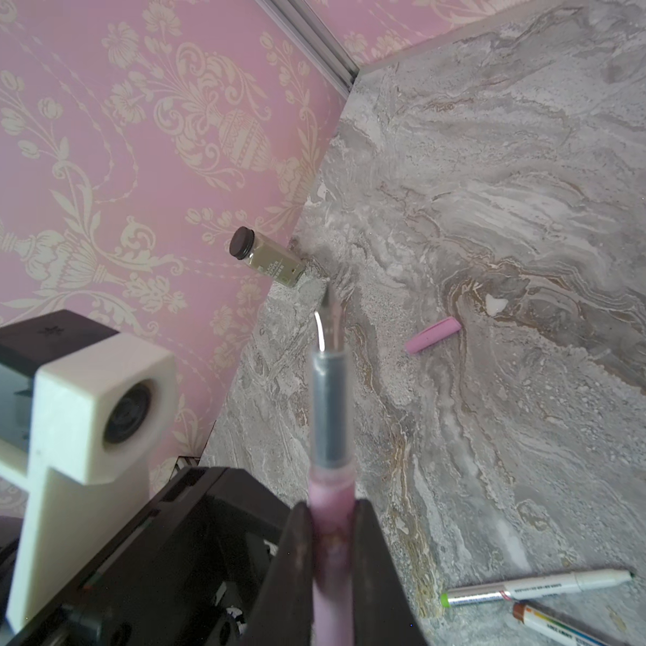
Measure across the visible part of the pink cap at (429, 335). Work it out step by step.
Physical size ≈ 5.9 cm
Edge pixels: (405, 348), (458, 321)
Size in the image = √((458 − 405)² + (348 − 321)²) = 59 px
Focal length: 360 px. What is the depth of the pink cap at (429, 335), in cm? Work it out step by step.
Distance from the camera = focal length × physical size ÷ size in the image = 360 × 5.9 ÷ 59 = 36.0 cm
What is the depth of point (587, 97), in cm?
32.9
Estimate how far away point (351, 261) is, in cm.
48.7
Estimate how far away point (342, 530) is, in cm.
8.5
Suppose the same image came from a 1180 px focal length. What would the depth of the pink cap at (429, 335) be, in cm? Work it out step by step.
Distance from the camera = focal length × physical size ÷ size in the image = 1180 × 5.9 ÷ 59 = 118.0 cm
